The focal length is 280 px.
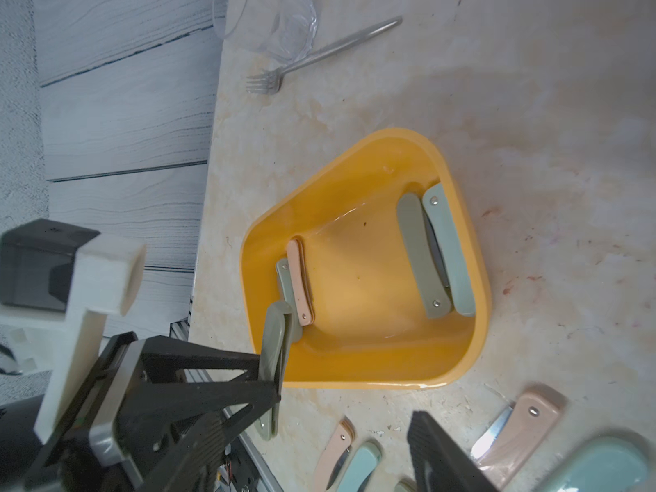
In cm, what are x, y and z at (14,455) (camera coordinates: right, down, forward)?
(-13.7, 8.5, 11.0)

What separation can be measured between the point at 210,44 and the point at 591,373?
0.66 meters

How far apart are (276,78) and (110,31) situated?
366 mm

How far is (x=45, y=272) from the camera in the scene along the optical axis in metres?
0.10

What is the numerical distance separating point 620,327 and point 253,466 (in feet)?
1.53

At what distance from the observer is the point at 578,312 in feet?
0.58

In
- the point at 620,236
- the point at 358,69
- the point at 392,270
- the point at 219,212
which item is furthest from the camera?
the point at 219,212

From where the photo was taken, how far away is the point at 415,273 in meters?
0.23

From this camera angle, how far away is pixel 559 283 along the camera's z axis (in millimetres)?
182

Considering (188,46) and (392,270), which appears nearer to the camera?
(392,270)

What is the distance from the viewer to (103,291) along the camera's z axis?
0.11 m

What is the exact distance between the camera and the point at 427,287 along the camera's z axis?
0.747 feet

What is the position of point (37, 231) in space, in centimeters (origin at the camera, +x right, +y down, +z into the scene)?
(-12.0, -0.6, 10.9)

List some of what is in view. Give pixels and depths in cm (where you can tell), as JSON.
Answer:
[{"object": "storage box", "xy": [355, 374]}, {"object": "fork", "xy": [331, 51], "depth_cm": 31.0}]

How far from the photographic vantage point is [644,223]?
0.16 metres

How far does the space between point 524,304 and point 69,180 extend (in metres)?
0.75

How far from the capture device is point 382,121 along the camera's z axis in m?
0.27

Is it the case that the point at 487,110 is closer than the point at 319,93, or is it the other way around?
the point at 487,110
